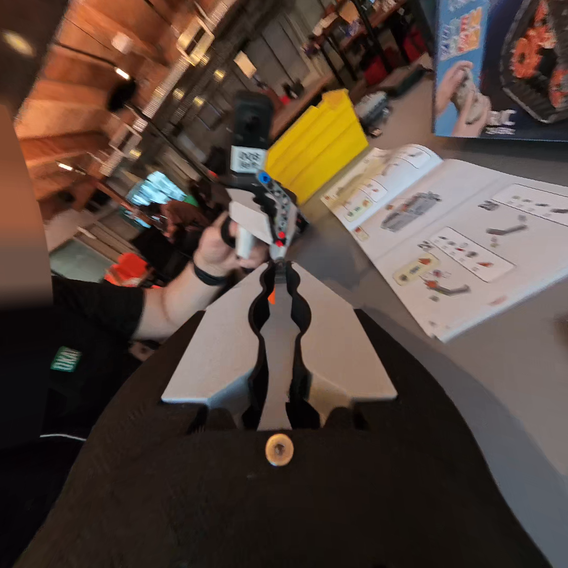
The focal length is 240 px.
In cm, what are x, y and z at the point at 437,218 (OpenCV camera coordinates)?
(14.1, -6.0, 21.9)

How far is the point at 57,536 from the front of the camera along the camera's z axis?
0.04 metres

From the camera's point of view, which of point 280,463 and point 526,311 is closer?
point 280,463

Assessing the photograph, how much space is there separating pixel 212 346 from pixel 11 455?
364mm

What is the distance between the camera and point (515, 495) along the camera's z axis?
10.1 centimetres

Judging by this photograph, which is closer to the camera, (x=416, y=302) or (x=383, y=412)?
(x=383, y=412)

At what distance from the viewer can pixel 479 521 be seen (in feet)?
0.14

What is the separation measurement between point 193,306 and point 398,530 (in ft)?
1.43

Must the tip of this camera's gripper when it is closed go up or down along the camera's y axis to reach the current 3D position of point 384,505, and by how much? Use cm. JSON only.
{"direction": "down", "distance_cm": 5.3}

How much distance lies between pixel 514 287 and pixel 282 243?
5.99 inches

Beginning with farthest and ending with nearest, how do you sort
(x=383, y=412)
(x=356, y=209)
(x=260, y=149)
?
(x=356, y=209) → (x=260, y=149) → (x=383, y=412)

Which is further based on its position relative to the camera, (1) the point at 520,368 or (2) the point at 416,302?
(2) the point at 416,302

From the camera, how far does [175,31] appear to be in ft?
16.13

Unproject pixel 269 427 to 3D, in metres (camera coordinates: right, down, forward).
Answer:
(-0.013, 0.126, 0.210)

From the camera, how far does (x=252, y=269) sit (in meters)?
0.33

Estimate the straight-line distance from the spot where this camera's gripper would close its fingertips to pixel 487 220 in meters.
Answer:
0.17

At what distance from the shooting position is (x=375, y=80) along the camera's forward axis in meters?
3.79

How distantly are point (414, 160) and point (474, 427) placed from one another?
277mm

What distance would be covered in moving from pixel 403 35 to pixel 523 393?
13.823 feet

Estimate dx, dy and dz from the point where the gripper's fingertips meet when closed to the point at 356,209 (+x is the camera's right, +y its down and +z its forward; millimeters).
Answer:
(95, -83, 154)

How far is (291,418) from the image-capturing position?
20.0 centimetres

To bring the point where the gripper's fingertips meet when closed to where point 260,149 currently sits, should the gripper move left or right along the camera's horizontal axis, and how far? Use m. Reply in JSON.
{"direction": "left", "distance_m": 0.026}

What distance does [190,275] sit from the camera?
410mm

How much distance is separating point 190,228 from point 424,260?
131.74 inches

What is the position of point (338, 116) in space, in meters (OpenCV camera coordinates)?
(0.095, -0.293, 0.416)

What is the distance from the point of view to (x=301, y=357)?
0.247ft

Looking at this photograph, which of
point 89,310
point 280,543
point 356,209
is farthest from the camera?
point 89,310
